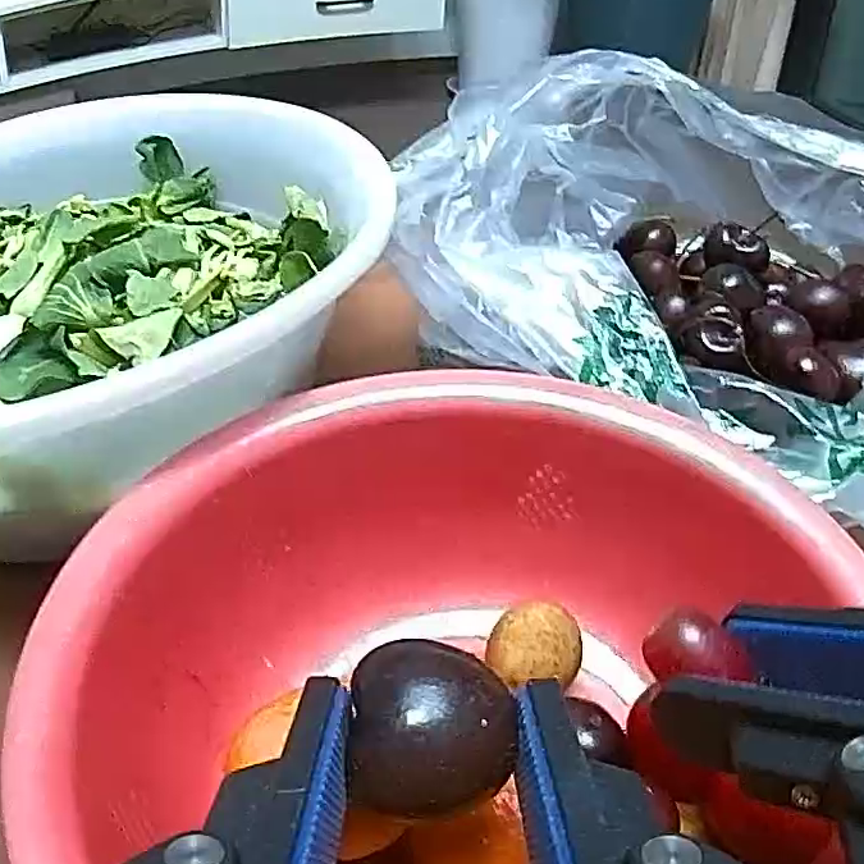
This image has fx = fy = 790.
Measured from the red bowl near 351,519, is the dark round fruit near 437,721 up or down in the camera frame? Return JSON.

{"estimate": "down"}

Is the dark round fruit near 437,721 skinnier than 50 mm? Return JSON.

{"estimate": true}

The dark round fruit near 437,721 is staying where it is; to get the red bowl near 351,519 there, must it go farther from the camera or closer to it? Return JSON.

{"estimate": "closer"}

